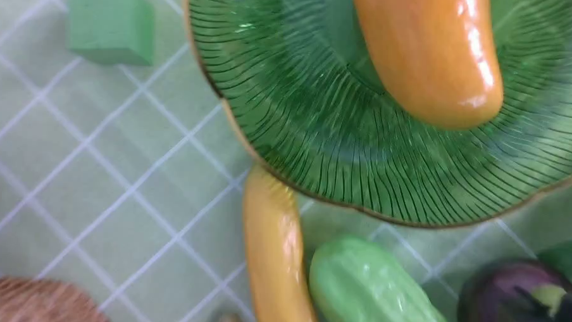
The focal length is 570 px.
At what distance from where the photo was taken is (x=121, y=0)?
31.4 cm

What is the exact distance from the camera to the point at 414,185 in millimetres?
296

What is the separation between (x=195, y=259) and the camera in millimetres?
338

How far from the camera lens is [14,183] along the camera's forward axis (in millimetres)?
358

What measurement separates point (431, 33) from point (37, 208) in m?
0.250

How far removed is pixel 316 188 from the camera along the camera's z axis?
0.285 m

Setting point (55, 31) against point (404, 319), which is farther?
point (55, 31)

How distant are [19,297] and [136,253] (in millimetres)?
71

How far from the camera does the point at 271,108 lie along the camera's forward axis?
0.310 meters

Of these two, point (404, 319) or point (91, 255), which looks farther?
point (91, 255)

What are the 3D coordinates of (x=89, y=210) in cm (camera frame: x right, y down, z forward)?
(-11.7, 3.0, 35.0)

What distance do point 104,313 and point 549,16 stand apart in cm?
30.7

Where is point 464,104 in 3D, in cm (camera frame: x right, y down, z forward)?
(8.5, -2.7, 26.9)

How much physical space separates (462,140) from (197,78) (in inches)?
6.26

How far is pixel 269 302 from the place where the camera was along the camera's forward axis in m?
0.288

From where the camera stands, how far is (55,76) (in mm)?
361

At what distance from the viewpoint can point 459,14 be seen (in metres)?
0.258

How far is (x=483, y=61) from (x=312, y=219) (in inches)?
4.87

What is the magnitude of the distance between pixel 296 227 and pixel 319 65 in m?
0.094

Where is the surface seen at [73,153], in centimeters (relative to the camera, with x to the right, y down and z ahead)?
(-12.8, -0.4, 35.5)
